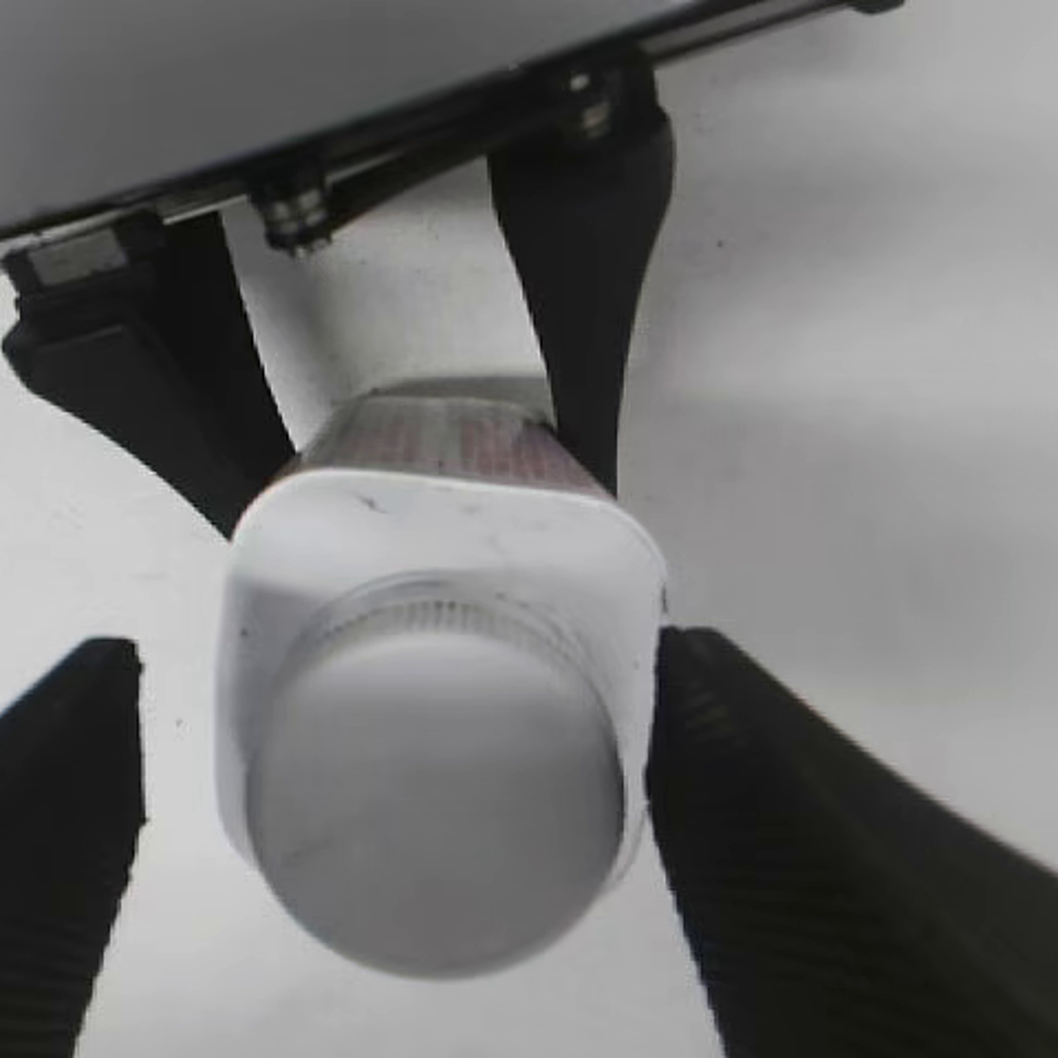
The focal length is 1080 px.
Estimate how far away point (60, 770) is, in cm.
9.6
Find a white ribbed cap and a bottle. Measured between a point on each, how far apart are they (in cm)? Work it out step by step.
White ribbed cap: pixel (435, 781), depth ≈ 11.0 cm
Bottle: pixel (444, 607), depth ≈ 11.5 cm
Difference across the image ≈ 1.7 cm
Depth difference = 11.5 - 11.0 = 0.5 cm
Straight-line distance = √(difference across the image² + depth difference²) = √(1.7² + 0.5²) = 1.8 cm
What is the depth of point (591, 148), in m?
0.142
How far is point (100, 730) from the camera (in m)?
0.105
